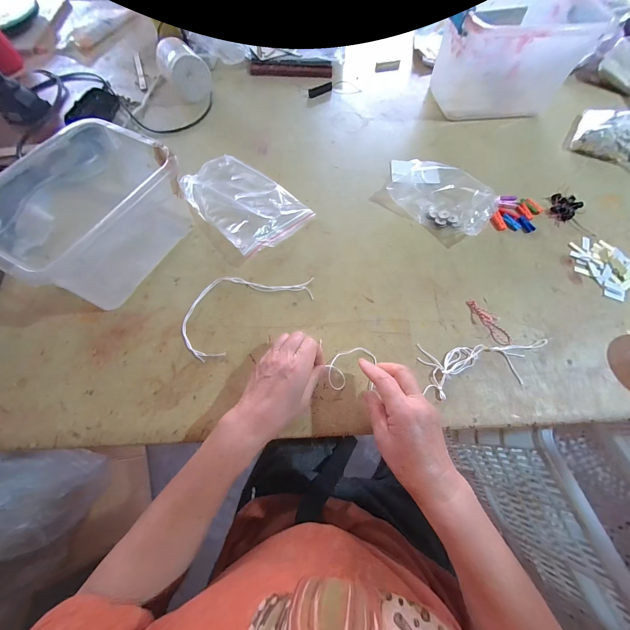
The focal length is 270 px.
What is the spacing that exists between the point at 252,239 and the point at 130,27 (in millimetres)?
888

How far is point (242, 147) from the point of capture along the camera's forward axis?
570mm

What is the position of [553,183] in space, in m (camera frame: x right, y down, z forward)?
(0.455, -0.250, 0.518)

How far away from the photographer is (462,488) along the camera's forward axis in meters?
0.258

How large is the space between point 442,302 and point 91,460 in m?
0.757

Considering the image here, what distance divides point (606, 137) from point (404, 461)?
746 millimetres

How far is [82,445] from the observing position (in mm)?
332

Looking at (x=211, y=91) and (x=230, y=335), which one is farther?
(x=211, y=91)

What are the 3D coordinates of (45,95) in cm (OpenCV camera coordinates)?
(-57.9, -47.2, 58.3)

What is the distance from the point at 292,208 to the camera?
0.463m

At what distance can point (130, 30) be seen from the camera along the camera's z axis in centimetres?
76.5

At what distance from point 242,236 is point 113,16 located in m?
0.934

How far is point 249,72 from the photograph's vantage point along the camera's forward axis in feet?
2.175

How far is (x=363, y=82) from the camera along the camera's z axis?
0.668 metres

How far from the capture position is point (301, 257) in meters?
0.450

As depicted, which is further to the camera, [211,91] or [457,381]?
[211,91]

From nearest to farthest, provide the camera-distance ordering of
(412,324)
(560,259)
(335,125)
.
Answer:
(412,324) < (560,259) < (335,125)

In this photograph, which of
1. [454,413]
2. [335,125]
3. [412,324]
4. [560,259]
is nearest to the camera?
[454,413]

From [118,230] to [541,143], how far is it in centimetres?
82.1

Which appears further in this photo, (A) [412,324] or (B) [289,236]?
(B) [289,236]

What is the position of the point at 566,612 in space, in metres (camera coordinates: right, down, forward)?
(0.449, 0.531, 0.485)

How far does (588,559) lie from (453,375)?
384 millimetres

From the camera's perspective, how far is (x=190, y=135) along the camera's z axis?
1.922 feet
